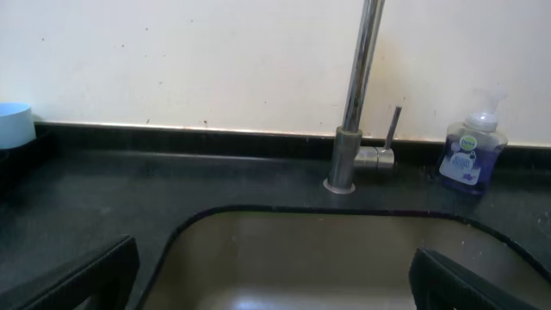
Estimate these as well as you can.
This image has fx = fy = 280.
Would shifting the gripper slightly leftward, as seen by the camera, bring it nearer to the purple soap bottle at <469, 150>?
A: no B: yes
A
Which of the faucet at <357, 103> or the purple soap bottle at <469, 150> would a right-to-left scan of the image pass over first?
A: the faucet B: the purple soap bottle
B
